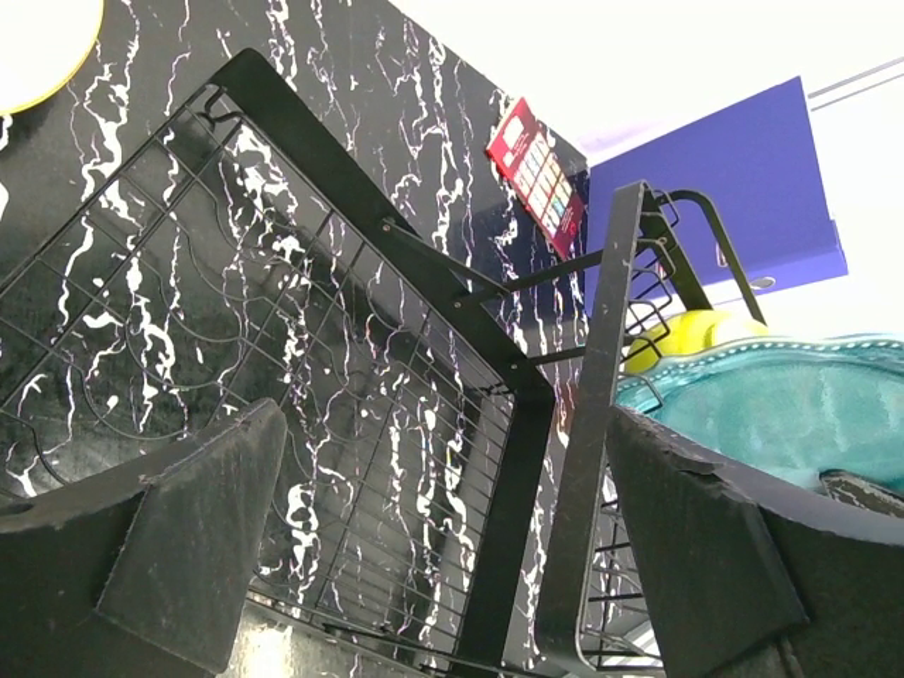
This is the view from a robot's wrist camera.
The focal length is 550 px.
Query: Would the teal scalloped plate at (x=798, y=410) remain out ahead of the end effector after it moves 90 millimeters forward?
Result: Nope
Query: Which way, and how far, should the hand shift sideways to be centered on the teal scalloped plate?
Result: Right 170 millimeters
